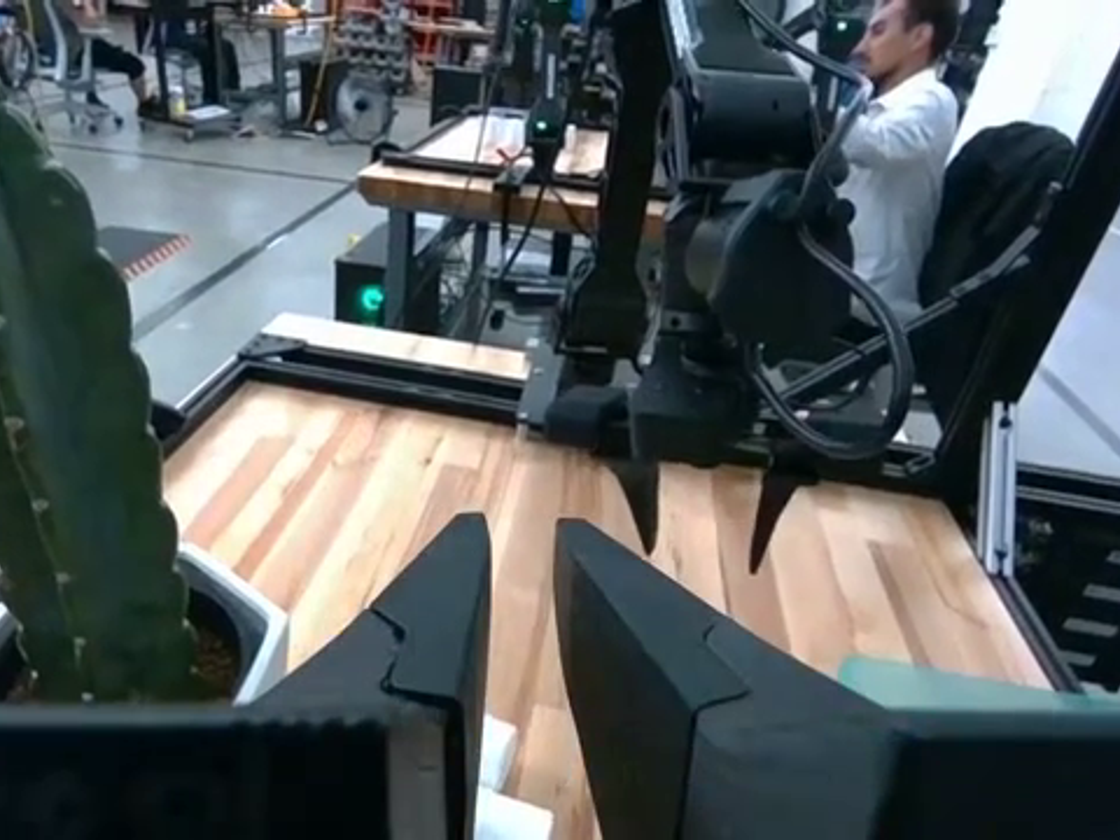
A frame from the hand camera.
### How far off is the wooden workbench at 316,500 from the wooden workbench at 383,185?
129.9 cm.

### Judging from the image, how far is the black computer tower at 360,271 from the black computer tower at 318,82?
421.0 cm.

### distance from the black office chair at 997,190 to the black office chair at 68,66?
590.6 cm.

